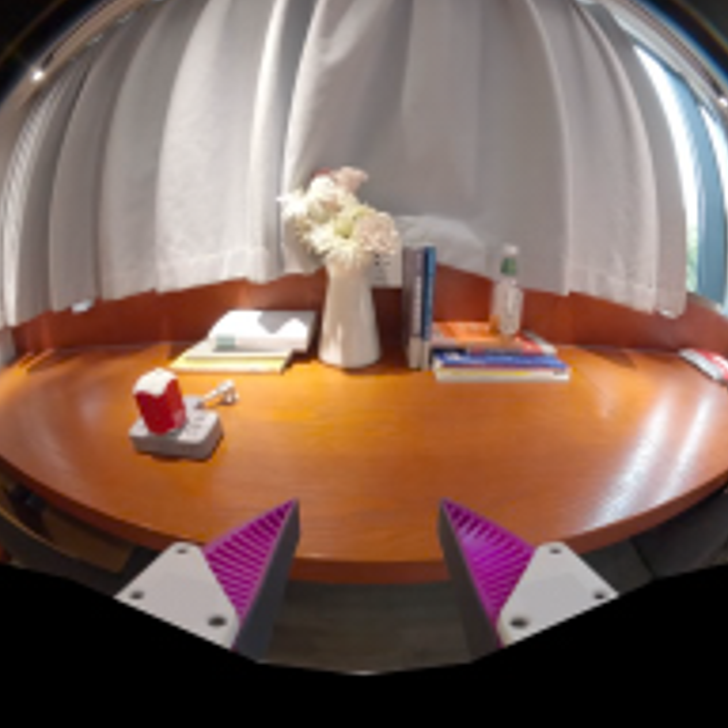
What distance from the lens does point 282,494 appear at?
0.338 m

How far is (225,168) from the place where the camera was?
23.73 inches

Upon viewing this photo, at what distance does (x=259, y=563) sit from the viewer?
9.4cm

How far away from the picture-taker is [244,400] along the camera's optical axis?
1.759 feet

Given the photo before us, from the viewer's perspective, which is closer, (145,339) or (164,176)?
(164,176)

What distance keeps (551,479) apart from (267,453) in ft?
1.187

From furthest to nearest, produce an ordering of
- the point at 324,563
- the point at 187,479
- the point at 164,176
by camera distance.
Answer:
the point at 164,176
the point at 187,479
the point at 324,563

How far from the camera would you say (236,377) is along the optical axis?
61.2 centimetres

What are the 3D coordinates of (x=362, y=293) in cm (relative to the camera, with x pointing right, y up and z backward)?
(-0.4, 13.2, -61.4)

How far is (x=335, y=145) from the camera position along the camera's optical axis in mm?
571

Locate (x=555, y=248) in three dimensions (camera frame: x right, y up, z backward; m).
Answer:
(0.393, 0.241, -0.571)

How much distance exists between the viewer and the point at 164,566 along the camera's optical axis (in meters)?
0.075

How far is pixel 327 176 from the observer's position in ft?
1.788

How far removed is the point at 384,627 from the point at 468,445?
0.742 metres

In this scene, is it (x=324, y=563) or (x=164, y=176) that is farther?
(x=164, y=176)

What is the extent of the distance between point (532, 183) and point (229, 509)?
779 millimetres

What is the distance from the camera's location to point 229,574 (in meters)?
0.083

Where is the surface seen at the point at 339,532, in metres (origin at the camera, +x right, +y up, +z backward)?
(-0.024, -0.163, -0.292)

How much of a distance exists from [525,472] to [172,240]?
2.465 ft

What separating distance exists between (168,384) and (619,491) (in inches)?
22.99

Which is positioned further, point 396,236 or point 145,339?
point 145,339

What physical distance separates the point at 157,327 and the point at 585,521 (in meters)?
1.033

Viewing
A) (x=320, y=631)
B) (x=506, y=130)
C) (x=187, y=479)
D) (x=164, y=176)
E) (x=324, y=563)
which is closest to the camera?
(x=324, y=563)
